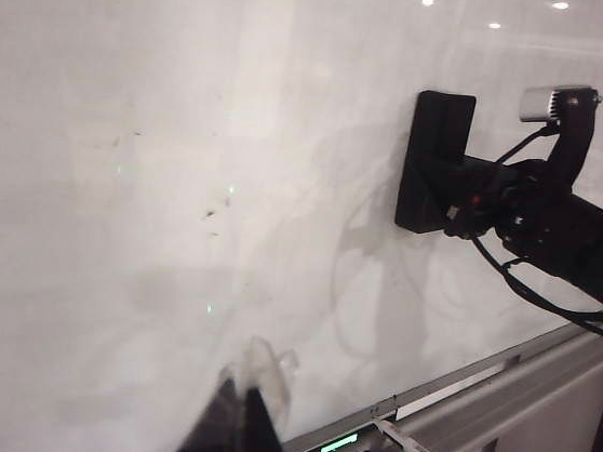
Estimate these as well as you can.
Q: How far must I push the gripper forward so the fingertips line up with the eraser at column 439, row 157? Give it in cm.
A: 30.4 centimetres.
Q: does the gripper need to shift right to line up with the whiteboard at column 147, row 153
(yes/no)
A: No.
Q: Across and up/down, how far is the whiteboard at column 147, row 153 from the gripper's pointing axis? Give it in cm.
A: 7.1 centimetres left / 3.4 centimetres down.
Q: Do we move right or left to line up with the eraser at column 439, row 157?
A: Right.
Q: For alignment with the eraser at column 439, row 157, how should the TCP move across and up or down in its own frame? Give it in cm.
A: 13.3 centimetres right / 8.6 centimetres down.
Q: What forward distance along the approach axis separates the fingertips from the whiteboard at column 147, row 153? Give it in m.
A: 0.193 metres.
